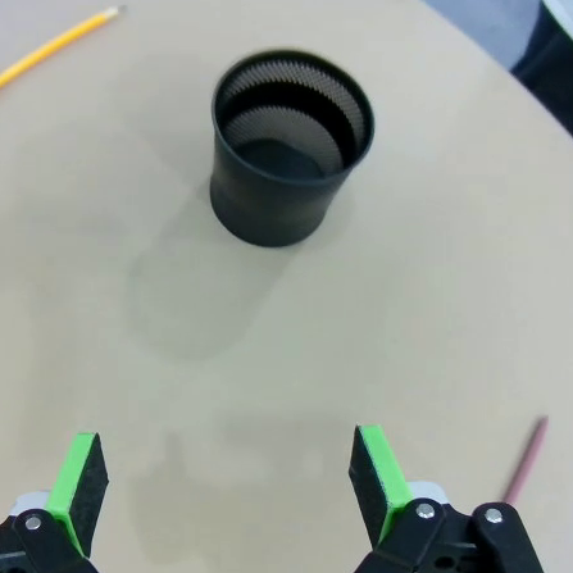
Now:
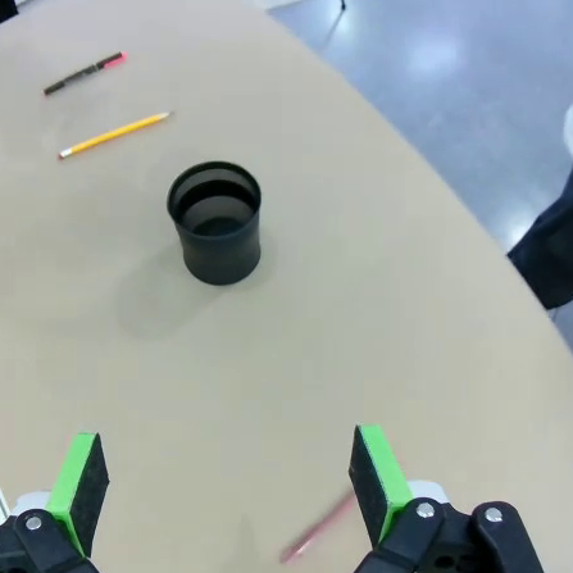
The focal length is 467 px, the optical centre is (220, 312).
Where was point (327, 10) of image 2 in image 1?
out of view
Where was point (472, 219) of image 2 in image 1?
[540, 108]
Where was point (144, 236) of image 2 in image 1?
[142, 194]
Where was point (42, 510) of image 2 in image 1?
on the gripper
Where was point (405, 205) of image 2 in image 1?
[473, 96]
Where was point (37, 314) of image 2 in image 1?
[9, 362]
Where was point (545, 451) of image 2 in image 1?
out of view
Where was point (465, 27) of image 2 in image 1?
out of view
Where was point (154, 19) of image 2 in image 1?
out of view
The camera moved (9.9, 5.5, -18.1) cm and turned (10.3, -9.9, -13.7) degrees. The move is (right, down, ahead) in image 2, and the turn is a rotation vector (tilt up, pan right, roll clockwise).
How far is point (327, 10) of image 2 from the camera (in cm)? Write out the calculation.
In image 1: out of view, so can't triangulate
Depth by eye ≈ 198.5 cm
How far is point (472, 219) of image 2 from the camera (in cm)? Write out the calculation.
In image 1: (540, 108)
Lens distortion: too large to triangulate
Depth by eye ≈ 48.3 cm
